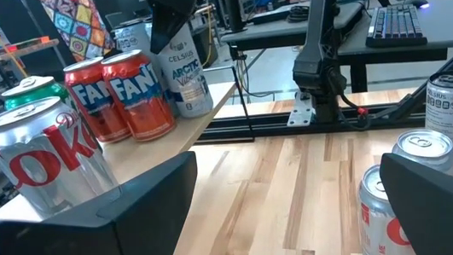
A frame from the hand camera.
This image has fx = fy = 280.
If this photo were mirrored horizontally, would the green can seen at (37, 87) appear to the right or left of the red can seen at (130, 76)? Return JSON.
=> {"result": "right"}
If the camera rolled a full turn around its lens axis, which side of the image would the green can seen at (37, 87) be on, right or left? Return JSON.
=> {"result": "left"}
